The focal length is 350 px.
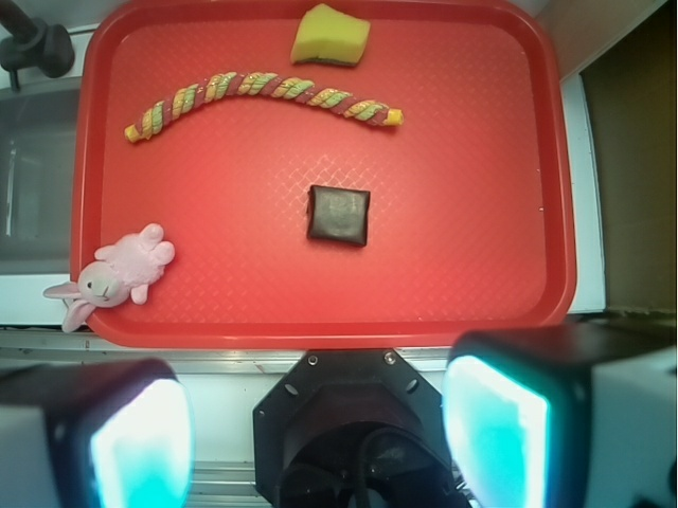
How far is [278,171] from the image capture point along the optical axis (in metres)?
0.285

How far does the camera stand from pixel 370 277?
11.10 inches

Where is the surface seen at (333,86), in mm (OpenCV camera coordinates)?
(9, -146, 291)

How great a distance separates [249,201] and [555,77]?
28.5 cm

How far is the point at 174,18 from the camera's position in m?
0.291

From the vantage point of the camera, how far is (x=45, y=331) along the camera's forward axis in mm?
274

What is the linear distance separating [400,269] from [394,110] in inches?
4.98

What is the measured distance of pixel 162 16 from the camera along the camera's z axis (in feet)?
0.951

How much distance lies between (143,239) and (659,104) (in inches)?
16.15

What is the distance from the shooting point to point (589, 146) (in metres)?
0.298

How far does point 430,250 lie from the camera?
0.285 metres

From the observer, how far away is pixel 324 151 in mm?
287

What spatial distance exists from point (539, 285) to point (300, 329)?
0.203 m

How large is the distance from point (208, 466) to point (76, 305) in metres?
0.162

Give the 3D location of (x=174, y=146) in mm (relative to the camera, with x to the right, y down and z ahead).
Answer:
(-122, -93, 285)

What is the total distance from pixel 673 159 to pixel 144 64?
0.431 metres

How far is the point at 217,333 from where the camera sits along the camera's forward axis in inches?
10.59

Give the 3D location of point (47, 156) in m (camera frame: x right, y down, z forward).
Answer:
(-0.237, -0.089, 0.283)
